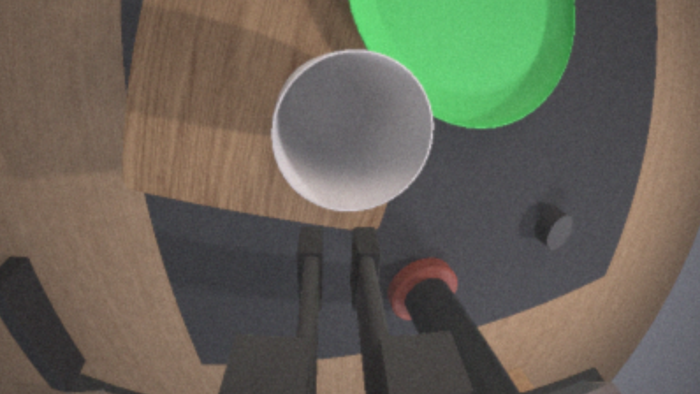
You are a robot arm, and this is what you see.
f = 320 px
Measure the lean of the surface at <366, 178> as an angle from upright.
2 deg.
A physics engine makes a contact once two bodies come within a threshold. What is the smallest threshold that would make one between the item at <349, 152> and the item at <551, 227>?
11.7 inches.
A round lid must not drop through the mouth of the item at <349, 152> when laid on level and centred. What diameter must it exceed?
3.6 inches.
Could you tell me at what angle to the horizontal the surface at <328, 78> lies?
1 deg.
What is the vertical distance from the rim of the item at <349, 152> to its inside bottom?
4.5 inches.
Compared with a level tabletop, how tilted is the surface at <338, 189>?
89 deg.
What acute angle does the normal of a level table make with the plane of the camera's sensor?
63 deg.
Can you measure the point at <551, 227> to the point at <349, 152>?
12.2 inches.
